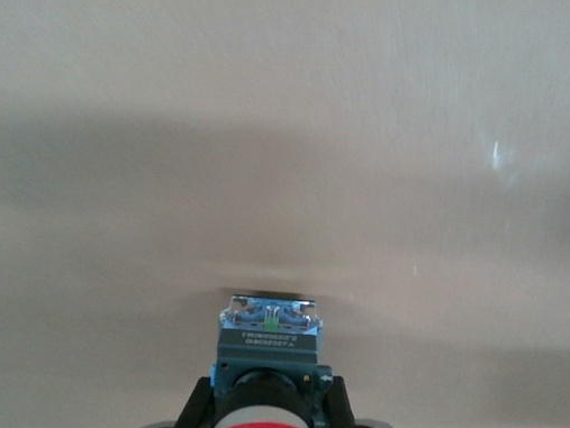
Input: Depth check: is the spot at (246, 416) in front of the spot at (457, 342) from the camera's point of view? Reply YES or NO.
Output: YES.
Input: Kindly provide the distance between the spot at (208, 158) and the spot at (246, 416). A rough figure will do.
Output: Approximately 92mm.
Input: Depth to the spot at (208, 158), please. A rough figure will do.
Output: Approximately 165mm.
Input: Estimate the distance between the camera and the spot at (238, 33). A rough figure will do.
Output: Approximately 154mm.
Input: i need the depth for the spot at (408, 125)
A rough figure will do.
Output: Approximately 162mm.
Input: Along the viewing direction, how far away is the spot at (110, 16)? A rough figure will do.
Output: Approximately 153mm.
